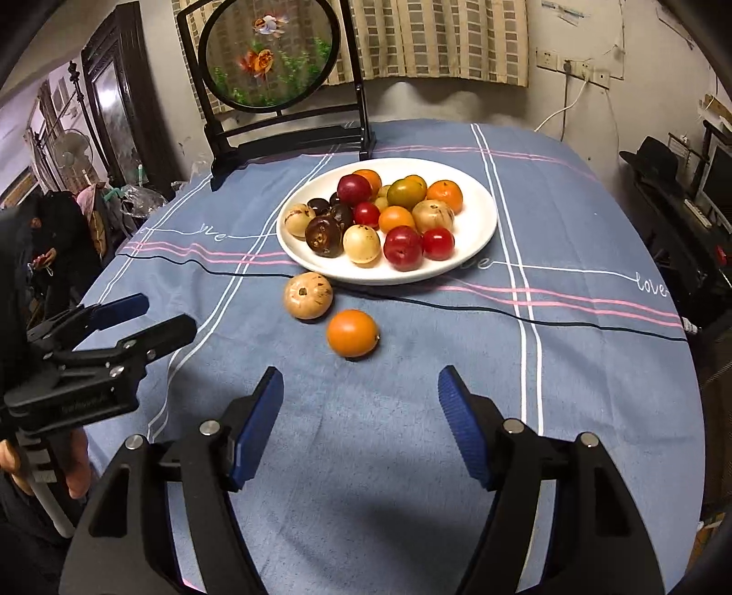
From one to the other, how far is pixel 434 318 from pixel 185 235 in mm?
424

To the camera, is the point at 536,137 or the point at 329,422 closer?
the point at 329,422

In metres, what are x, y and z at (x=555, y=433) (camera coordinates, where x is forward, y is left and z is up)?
(0.149, -0.138, -0.096)

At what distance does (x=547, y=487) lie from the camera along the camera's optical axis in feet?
0.411

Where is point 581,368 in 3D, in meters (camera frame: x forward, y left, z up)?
(0.172, -0.177, -0.056)

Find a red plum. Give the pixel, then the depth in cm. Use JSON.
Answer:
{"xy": [403, 248], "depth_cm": 25.0}

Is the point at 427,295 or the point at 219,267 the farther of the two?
the point at 219,267

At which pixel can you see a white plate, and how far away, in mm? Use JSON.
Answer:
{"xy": [481, 206], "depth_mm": 299}

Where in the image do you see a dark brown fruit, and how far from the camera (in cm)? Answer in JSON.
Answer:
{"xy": [325, 236], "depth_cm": 28.0}

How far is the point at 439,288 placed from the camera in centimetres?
25.2

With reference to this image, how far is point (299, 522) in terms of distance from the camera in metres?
0.140

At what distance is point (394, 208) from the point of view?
0.287m

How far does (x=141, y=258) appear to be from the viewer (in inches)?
15.16

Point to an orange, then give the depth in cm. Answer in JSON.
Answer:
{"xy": [352, 333], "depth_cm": 20.7}

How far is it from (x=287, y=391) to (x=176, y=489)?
0.455 feet

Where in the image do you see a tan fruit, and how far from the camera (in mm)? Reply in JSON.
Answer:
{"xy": [308, 295], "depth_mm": 242}

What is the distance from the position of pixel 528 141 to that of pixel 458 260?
17.48 inches

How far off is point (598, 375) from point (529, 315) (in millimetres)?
85

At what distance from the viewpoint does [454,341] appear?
216 millimetres

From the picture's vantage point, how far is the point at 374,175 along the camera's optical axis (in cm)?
34.4

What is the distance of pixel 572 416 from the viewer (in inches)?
5.99

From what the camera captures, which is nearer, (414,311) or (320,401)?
(320,401)
